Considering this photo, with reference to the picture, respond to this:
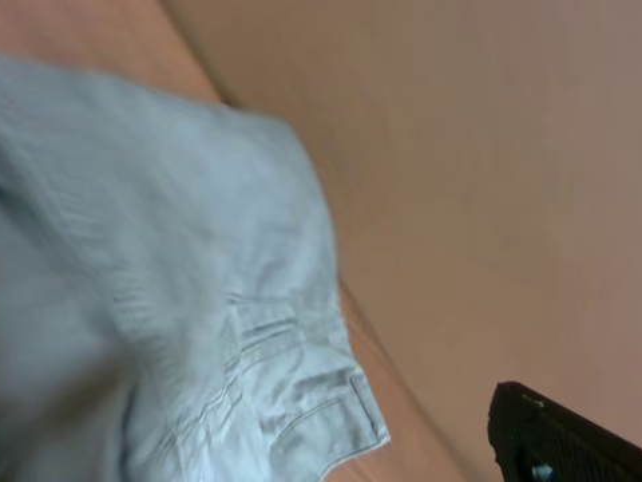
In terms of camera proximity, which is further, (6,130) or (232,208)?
(232,208)

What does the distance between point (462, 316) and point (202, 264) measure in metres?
0.362

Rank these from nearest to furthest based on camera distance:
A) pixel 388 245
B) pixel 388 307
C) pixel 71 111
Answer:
1. pixel 71 111
2. pixel 388 245
3. pixel 388 307

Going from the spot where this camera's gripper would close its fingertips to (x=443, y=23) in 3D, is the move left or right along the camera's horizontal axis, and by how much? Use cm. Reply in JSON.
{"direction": "right", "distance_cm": 9.4}

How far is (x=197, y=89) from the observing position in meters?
0.396

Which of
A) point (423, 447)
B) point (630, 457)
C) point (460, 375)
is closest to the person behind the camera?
point (630, 457)

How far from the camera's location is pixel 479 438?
0.693m

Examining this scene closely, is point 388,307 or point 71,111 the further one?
point 388,307

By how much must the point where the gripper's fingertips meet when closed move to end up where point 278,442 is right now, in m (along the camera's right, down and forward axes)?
(-0.016, 0.084, 0.157)

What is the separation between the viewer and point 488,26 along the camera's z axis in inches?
11.96

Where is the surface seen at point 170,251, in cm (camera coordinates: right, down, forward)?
(-8.0, 0.5, 22.5)

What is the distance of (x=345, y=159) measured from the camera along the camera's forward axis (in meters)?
0.420

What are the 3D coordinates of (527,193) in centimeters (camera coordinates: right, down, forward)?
(17.3, -4.0, 37.9)

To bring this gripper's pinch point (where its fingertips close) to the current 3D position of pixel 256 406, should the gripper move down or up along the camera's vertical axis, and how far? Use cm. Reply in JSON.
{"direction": "down", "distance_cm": 6.1}

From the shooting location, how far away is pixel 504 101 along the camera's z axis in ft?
1.096

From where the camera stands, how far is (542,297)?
452 millimetres

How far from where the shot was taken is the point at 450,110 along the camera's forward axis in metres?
0.354

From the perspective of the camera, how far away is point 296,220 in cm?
29.7

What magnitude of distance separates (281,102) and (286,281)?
19.6 centimetres

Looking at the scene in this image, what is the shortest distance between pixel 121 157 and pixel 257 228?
0.303ft

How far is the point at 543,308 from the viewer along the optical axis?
46.1cm

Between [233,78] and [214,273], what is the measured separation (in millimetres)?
231

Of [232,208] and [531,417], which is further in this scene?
[232,208]

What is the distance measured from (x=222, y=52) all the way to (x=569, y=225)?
1.110 ft

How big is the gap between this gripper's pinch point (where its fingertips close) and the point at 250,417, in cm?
16.5

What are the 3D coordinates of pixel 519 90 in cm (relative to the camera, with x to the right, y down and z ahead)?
(14.3, -10.9, 32.5)

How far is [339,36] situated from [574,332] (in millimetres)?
378
